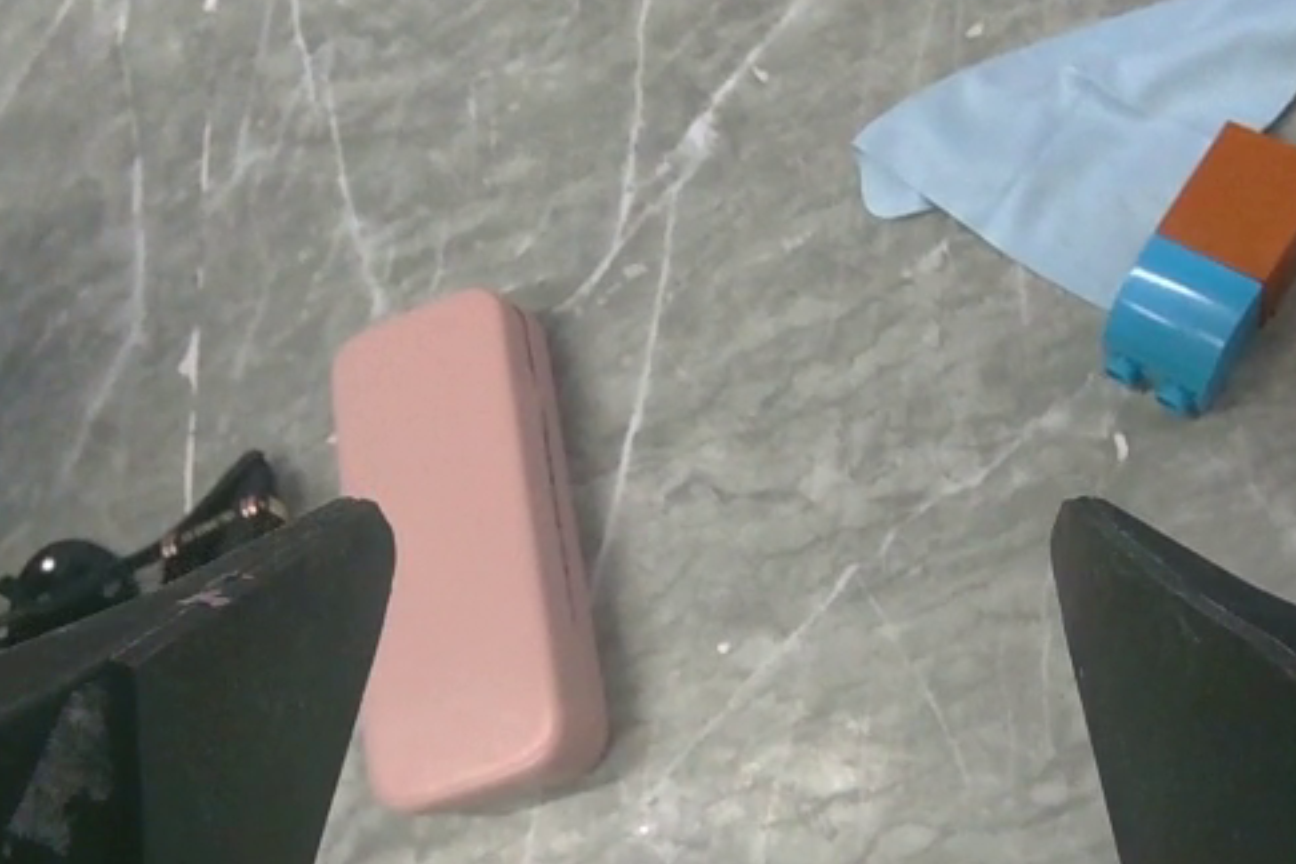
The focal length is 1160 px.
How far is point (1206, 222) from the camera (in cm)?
30.5
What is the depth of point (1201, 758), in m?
0.100
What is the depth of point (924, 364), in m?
0.355
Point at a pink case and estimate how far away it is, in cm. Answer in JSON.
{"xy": [486, 700], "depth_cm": 33.5}
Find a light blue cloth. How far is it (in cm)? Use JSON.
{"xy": [1052, 145], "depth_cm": 35.9}
